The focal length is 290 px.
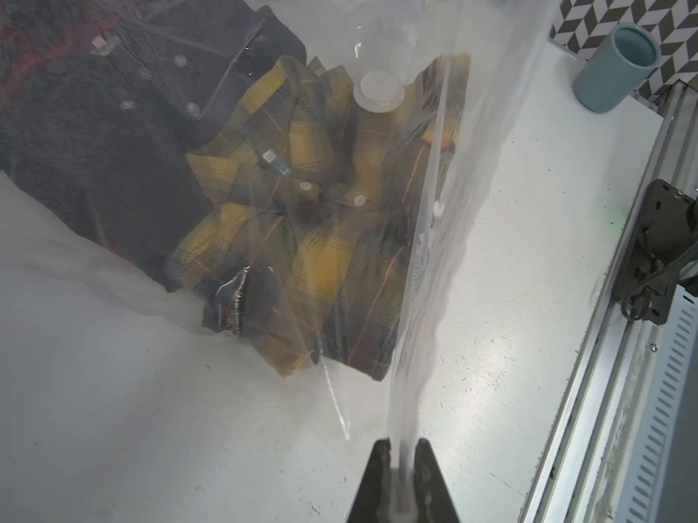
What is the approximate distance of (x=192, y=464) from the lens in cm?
27.7

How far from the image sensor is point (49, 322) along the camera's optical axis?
310mm

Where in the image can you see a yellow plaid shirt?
[327, 253]

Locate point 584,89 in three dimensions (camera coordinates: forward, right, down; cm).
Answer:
(40.4, 34.4, -23.5)

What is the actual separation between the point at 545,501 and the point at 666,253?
0.974 feet

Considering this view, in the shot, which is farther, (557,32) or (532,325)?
(557,32)

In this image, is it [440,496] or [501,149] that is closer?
[440,496]

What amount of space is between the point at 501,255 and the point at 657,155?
1.011 ft

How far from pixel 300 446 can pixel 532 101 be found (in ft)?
1.71

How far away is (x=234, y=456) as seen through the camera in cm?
27.7

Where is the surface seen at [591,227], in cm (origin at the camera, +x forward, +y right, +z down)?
(36.1, 32.2, -4.3)

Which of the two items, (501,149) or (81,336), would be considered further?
(501,149)

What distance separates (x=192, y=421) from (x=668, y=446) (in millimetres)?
498

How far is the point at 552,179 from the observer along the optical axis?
0.38 metres

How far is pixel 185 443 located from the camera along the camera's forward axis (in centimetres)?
28.1

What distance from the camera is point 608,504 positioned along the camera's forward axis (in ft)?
0.84

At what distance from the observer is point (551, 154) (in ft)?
1.29

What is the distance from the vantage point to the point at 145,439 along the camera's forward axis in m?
0.28
